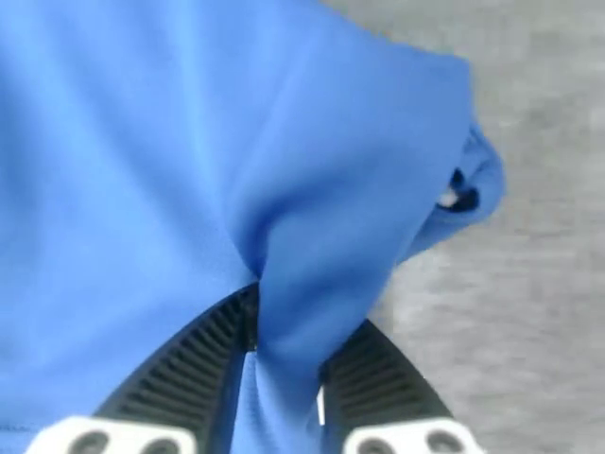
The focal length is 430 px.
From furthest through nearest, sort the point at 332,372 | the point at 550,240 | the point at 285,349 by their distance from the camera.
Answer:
the point at 550,240 → the point at 285,349 → the point at 332,372

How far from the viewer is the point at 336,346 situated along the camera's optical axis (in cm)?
10.9

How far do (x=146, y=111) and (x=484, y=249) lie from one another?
0.116 meters

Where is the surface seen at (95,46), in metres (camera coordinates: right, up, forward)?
(-0.062, 0.052, 0.124)

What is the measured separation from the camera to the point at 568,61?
12.5 cm

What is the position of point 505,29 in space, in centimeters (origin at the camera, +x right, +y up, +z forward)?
(5.6, 5.7, 12.3)

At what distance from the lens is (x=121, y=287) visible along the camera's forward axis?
0.145 metres

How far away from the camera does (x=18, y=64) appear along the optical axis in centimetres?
12.6

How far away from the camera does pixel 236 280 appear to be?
0.138m

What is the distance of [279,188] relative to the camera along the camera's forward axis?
0.124 meters

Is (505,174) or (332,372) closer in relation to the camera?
(332,372)

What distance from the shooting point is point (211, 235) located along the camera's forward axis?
0.135 metres

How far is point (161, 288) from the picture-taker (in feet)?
0.468

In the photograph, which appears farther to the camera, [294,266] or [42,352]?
[42,352]

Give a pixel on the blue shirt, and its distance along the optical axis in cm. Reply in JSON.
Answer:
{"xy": [190, 142], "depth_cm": 12.8}

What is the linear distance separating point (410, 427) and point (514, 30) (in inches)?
4.39

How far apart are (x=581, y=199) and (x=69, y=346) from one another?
0.180m

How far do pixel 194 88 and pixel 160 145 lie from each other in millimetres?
21
